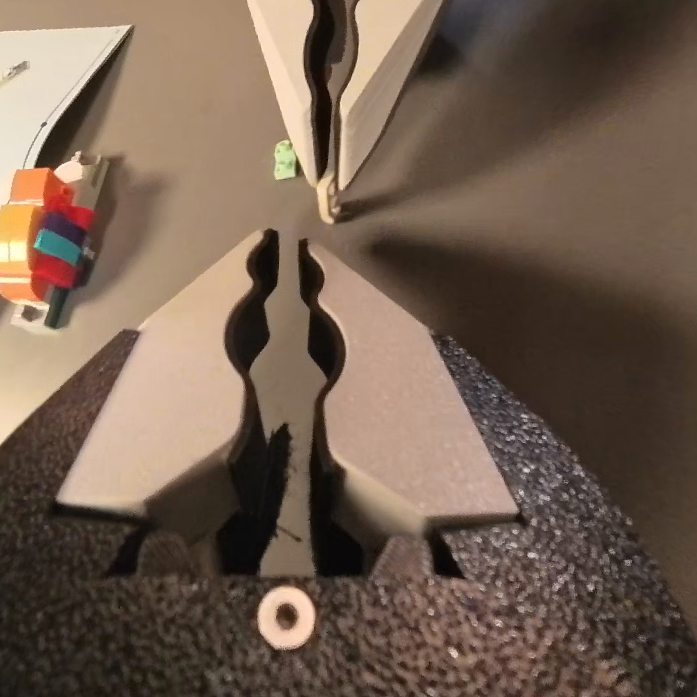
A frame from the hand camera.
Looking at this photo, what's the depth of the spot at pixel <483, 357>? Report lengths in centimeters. 14.9
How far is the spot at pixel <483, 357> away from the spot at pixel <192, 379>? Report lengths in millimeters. 94
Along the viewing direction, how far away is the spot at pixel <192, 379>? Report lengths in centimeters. 8.2
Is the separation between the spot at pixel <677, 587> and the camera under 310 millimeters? Yes.
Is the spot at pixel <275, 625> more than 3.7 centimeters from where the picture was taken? Yes.
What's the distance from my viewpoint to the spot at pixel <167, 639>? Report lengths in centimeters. 5.0
